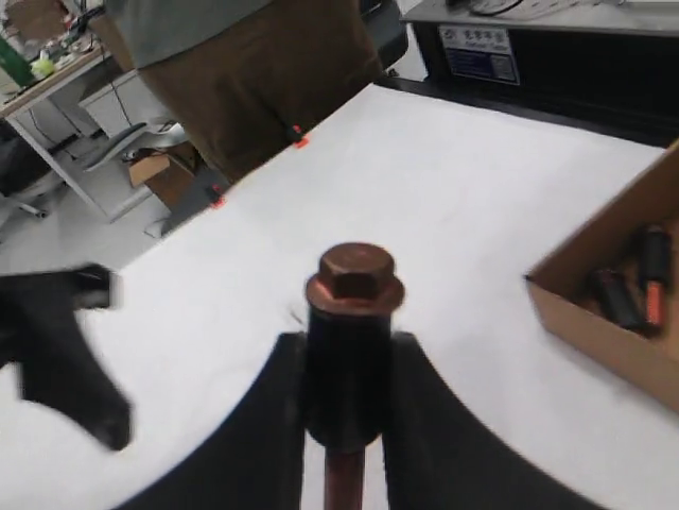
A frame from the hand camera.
depth to the surface at <236, 109>: 72.2 cm
the surface at <15, 71> range from camera: 206.0 cm
camera-to-surface at <211, 109> distance: 71.6 cm
more remote of the surface at <429, 354> and the surface at <608, 449>: The surface at <429, 354>
